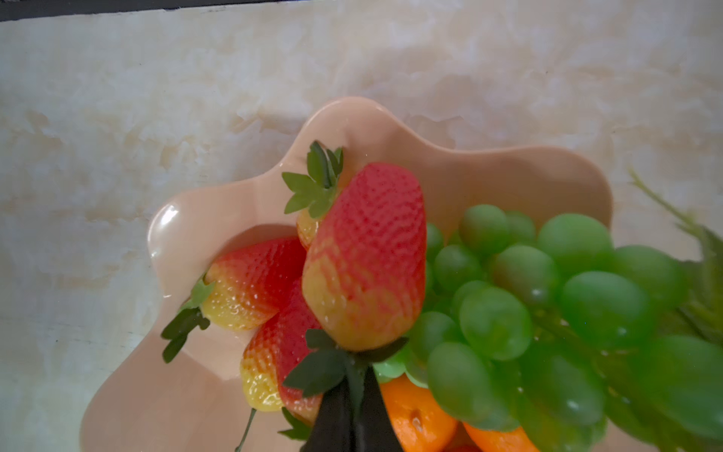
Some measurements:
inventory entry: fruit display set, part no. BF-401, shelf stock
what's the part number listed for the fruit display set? the part number is BF-401.
Between the point at <305, 241> and the point at <127, 61>, which is at greater depth? Tell me briefly. Looks like the point at <127, 61>.
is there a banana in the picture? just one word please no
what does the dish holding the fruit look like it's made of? it looks like smooth, shiny plastic.
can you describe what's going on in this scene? a wavy-edged, peach-coloured dish sits on a pale, marbled surface, seen from above. it holds red and yellow strawberries, a bunch of green grapes and some orange fruit. a dark gripper pokes in from the bottom edge, by the strawberry leaves.
